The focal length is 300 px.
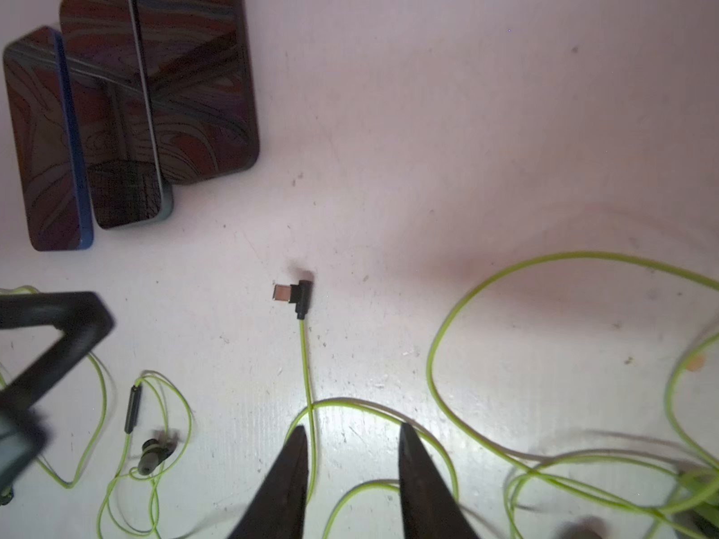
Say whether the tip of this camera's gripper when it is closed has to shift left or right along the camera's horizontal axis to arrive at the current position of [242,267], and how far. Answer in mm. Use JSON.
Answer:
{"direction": "left", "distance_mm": 71}

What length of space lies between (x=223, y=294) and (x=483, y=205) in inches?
6.22

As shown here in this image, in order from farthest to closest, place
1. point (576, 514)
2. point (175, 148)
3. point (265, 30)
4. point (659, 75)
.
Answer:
point (175, 148), point (265, 30), point (576, 514), point (659, 75)

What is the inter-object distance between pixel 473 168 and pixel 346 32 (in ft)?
0.294

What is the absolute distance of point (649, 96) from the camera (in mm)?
115

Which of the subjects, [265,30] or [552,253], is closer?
[552,253]

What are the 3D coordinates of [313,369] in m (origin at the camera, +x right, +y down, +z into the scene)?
(-0.027, 0.054, 0.173)

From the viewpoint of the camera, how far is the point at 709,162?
0.363 ft

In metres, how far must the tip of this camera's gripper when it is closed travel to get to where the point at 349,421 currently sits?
0.079

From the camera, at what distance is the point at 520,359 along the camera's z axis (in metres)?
0.137

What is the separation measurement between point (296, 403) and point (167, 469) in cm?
13.1

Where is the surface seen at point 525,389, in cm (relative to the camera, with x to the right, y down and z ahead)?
(7.5, 5.0, 13.7)

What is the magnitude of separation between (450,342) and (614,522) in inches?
3.72

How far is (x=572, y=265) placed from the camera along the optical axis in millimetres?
127

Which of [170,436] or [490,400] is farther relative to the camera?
[170,436]

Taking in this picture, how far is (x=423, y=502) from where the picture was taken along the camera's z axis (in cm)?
6.5

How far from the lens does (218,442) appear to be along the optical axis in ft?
0.665

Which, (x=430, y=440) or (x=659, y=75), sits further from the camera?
(x=430, y=440)

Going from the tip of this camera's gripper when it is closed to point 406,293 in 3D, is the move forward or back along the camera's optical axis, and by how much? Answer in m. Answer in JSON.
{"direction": "forward", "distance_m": 0.056}

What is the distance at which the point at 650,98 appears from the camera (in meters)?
0.114

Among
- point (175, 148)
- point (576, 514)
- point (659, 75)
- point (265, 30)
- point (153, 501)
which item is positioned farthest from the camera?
point (153, 501)

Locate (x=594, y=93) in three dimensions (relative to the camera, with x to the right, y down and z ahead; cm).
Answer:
(9.2, -6.4, 12.0)

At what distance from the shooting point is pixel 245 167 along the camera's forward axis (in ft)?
0.569

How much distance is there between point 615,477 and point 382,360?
0.351 ft

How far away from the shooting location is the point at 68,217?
0.742 ft

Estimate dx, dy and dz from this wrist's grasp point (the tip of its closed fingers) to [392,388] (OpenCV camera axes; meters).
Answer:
(0.018, 0.008, 0.063)

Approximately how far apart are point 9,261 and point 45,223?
0.277 feet
